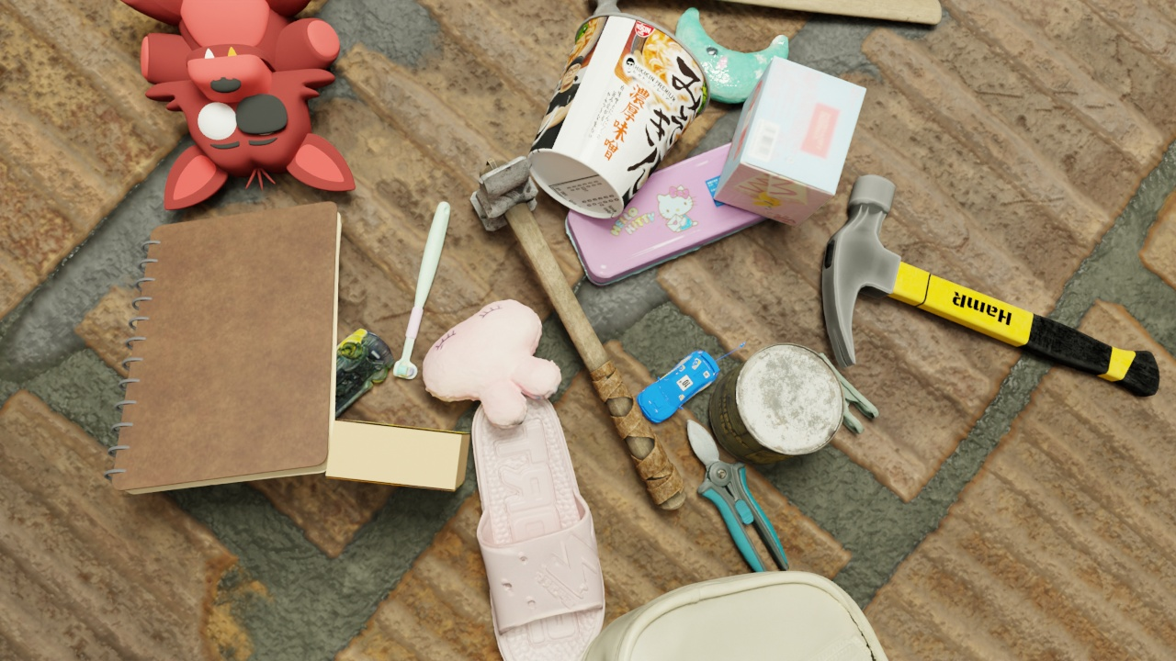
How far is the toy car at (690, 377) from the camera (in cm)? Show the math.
Edges: (646, 418), (743, 342)
True span ~ 10.2 cm
Span in pixels = sqrt((743 - 646)**2 + (418 - 342)**2) = 123 px
Focal length ~ 840 px
Distance from the camera = focal length * true span / span in pixels = 840 * 10.2 / 123 = 69.7 cm
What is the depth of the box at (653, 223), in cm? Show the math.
Edges: (564, 224), (727, 155)
True span ~ 15.4 cm
Span in pixels = sqrt((727 - 564)**2 + (224 - 155)**2) = 177 px
Distance from the camera = focal length * true span / span in pixels = 840 * 15.4 / 177 = 73.1 cm
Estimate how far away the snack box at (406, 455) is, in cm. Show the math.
Edges: (329, 448), (467, 463)
True span ~ 10.6 cm
Span in pixels = sqrt((467 - 329)**2 + (463 - 448)**2) = 139 px
Distance from the camera = focal length * true span / span in pixels = 840 * 10.6 / 139 = 64.1 cm
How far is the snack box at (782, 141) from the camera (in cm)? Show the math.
Edges: (816, 69), (765, 217)
True span ~ 12.6 cm
Span in pixels = sqrt((816 - 765)**2 + (217 - 69)**2) = 157 px
Distance from the camera = focal length * true span / span in pixels = 840 * 12.6 / 157 = 67.4 cm
